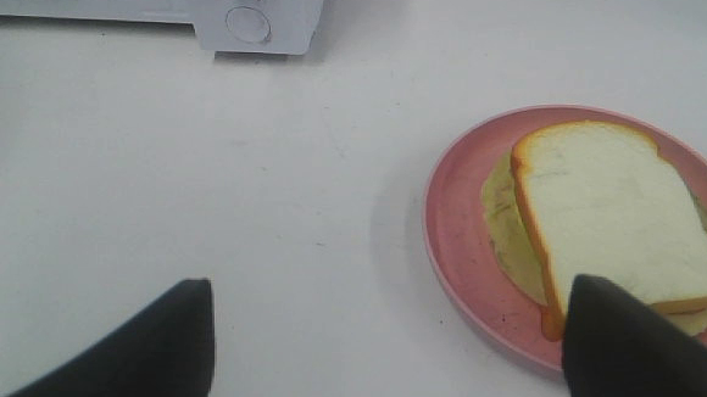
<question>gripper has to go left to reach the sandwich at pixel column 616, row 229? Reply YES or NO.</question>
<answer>NO</answer>
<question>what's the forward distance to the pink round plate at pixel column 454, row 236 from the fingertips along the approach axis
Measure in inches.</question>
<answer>10.4</answer>
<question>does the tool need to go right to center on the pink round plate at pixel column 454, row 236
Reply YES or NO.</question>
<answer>YES</answer>
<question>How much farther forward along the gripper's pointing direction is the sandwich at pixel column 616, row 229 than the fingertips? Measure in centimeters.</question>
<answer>22.0</answer>
